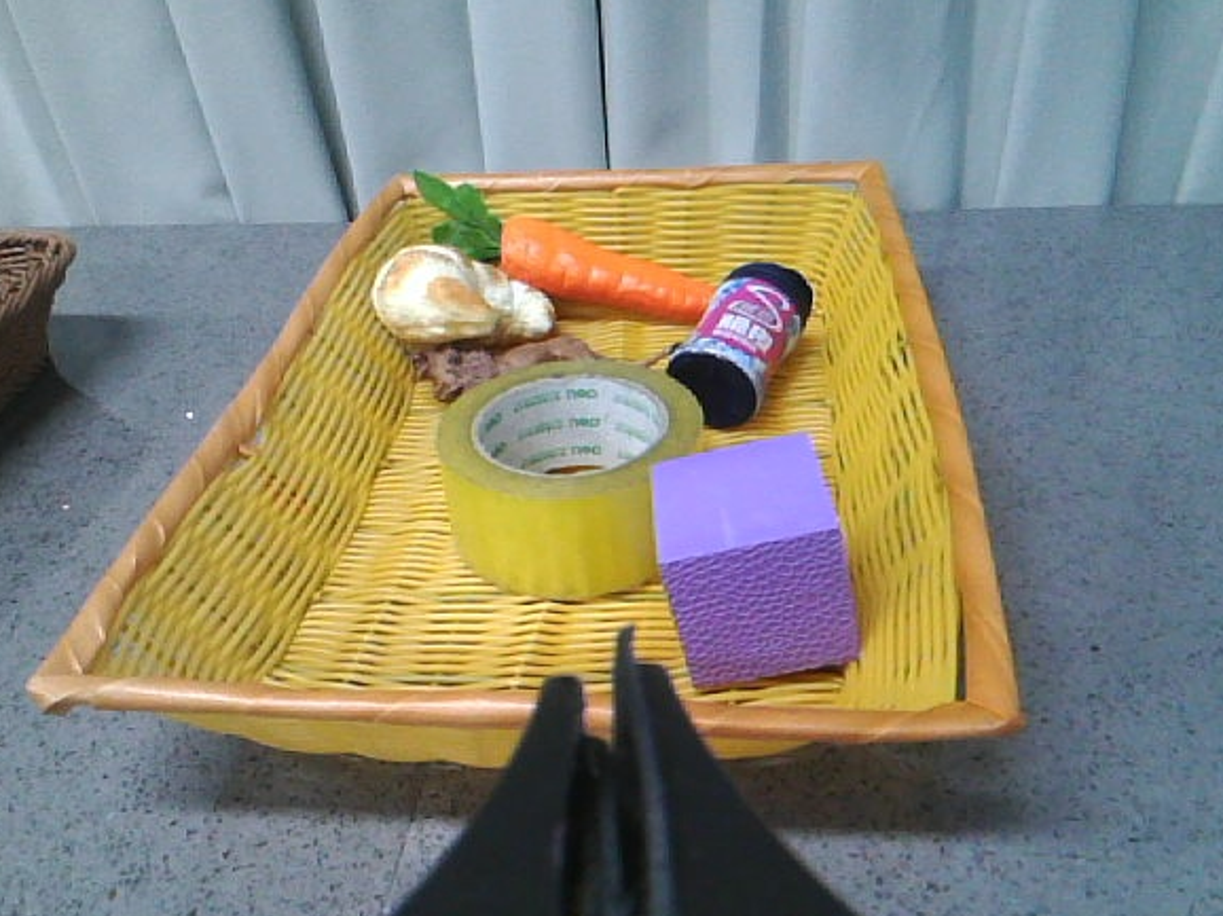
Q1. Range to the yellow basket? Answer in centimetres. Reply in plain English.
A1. 41.0 centimeters, roughly.

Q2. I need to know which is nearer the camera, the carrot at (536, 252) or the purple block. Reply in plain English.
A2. That would be the purple block.

